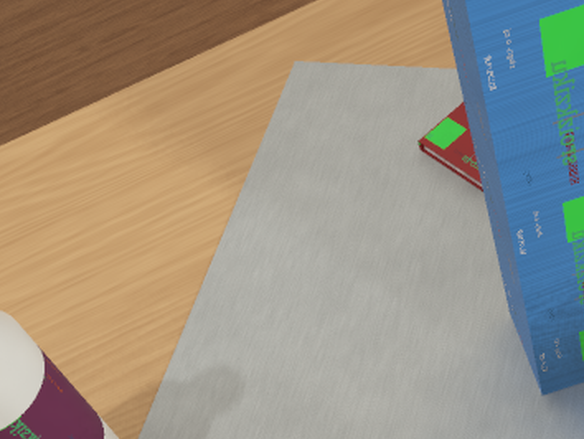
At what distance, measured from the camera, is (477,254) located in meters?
0.684

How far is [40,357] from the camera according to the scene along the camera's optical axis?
57.3 cm

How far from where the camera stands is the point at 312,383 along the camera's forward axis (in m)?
0.660

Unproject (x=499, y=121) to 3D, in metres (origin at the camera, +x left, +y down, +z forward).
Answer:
(-0.082, -0.039, 0.443)

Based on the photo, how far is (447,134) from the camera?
0.736m

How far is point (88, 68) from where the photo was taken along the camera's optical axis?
193.8 cm

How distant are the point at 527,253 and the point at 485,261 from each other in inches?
6.60

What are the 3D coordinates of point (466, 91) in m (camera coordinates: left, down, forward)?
(-0.076, -0.056, 0.491)

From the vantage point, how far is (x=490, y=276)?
2.204 ft

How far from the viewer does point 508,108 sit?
438 mm

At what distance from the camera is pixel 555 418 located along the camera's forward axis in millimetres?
605

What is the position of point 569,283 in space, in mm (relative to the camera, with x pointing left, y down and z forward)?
(-134, 31, 537)

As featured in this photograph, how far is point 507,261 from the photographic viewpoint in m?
0.560
